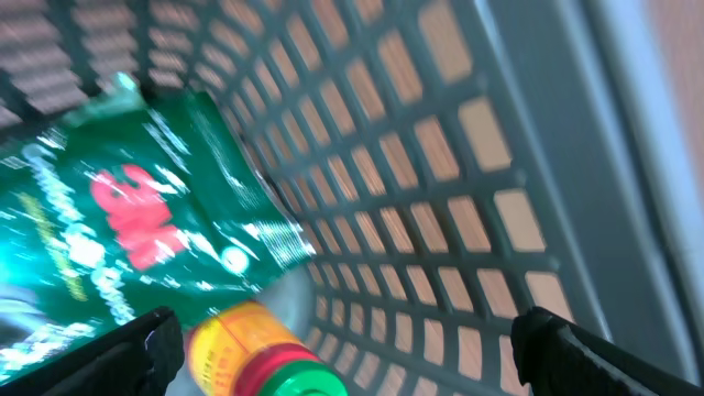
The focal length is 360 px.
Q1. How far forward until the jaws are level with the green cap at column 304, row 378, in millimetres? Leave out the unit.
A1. 27

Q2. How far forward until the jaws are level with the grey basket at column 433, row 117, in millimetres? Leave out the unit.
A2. 65

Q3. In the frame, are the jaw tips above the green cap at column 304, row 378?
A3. yes

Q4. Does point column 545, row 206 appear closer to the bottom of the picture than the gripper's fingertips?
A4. no

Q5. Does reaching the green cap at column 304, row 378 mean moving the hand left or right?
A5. left

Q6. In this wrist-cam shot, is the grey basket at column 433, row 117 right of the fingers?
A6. yes

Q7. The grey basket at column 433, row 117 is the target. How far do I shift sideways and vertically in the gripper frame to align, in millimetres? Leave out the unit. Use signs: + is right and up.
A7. (32, 40)

